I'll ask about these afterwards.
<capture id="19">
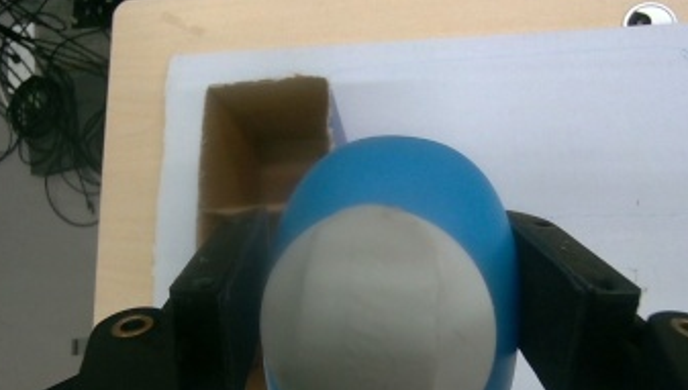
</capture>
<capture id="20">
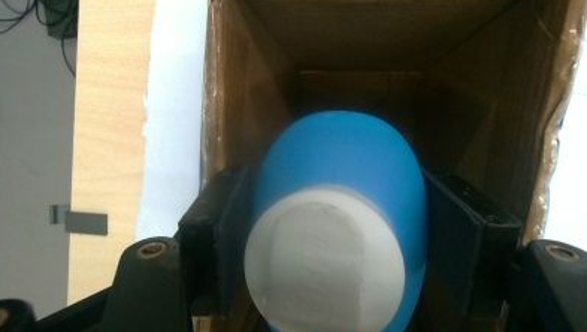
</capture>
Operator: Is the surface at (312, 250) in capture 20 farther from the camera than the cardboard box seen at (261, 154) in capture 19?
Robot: No
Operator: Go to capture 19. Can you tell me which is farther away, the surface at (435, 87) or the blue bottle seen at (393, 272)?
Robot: The surface at (435, 87)
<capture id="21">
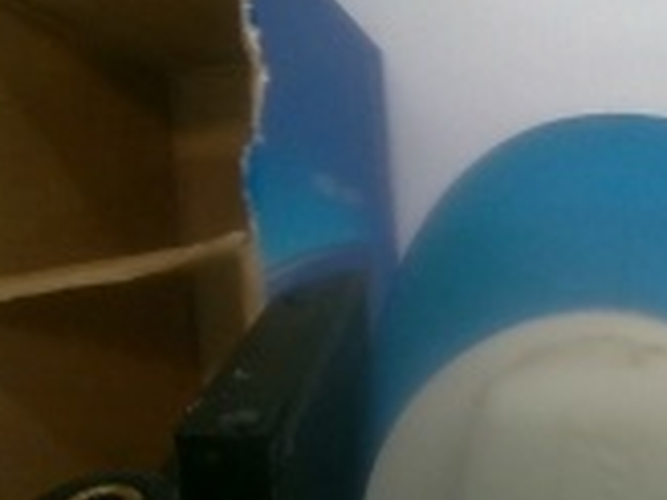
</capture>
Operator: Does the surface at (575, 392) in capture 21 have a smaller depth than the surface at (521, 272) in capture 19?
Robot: Yes
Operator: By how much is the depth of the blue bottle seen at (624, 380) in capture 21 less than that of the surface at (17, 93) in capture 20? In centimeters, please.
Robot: 104.6 cm
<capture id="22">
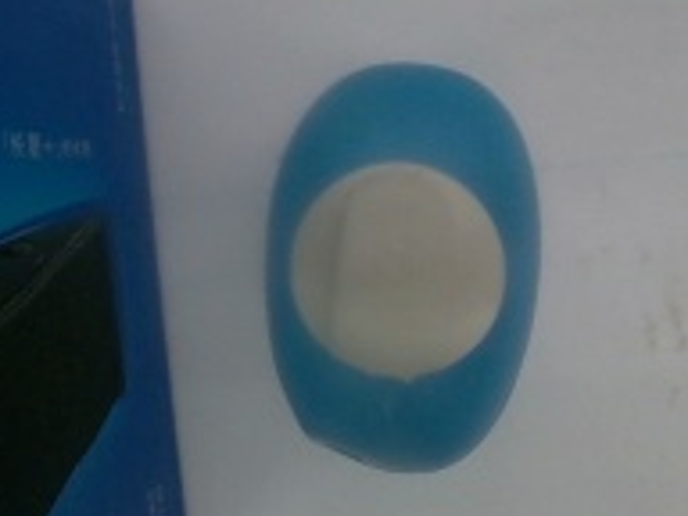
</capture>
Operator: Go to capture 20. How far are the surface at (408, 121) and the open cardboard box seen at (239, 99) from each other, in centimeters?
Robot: ~16.4 cm
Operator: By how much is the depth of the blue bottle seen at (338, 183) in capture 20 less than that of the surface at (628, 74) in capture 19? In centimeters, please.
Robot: 40.7 cm
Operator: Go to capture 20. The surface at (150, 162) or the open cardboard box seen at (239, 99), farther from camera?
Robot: The surface at (150, 162)
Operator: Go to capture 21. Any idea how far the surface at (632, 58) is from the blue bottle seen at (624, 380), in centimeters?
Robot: ~33.3 cm
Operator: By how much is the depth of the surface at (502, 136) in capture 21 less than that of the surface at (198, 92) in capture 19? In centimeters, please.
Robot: 15.6 cm
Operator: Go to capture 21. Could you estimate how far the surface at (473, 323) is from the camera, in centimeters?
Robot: ~8.0 cm
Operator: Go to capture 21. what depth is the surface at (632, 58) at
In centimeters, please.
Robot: ~36.7 cm
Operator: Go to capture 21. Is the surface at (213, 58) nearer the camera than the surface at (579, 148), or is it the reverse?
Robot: The surface at (579, 148)
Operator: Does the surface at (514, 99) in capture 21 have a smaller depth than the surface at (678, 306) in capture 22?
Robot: No
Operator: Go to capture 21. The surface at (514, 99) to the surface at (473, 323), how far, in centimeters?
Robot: ~31.8 cm
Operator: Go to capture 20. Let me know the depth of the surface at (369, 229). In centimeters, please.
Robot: ~6.9 cm
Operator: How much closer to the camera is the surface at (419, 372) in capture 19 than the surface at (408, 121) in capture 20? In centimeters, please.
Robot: 17.5 cm
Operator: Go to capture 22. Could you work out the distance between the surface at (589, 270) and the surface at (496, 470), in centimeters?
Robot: ~9.1 cm
